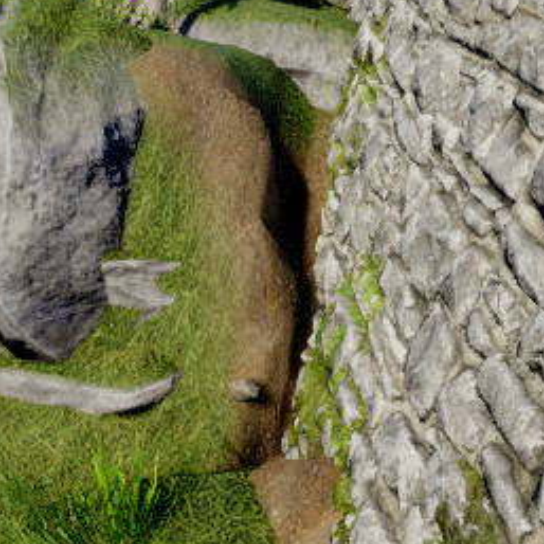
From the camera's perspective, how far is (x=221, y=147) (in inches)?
255

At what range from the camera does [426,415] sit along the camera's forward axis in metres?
4.05

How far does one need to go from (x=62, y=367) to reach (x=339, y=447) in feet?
8.22

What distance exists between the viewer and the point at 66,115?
5.93m

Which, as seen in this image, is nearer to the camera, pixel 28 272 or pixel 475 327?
pixel 475 327

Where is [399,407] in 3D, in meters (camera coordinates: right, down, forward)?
(0.85, 0.88, 4.42)

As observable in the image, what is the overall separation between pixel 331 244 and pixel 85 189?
2311 millimetres

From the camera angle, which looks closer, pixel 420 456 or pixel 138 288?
pixel 420 456

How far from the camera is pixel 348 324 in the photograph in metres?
5.62

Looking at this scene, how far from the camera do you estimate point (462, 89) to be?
5.01 meters

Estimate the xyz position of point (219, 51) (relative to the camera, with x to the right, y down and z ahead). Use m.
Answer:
(-0.49, -2.26, 7.02)

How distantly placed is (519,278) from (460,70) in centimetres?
235

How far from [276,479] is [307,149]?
4118mm

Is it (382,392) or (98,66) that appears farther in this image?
(98,66)

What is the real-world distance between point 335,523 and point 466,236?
2.15 m

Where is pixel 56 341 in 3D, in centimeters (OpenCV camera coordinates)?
(-168, 54, 614)

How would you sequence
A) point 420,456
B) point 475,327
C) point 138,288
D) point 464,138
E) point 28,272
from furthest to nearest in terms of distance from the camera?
point 138,288
point 28,272
point 464,138
point 420,456
point 475,327

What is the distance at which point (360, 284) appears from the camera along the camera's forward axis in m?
5.71

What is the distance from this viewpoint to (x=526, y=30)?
4015 millimetres

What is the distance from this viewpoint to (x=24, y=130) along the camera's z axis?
564 centimetres

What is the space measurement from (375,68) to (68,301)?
158 inches

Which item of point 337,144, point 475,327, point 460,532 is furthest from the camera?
point 337,144

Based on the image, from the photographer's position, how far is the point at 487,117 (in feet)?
14.2
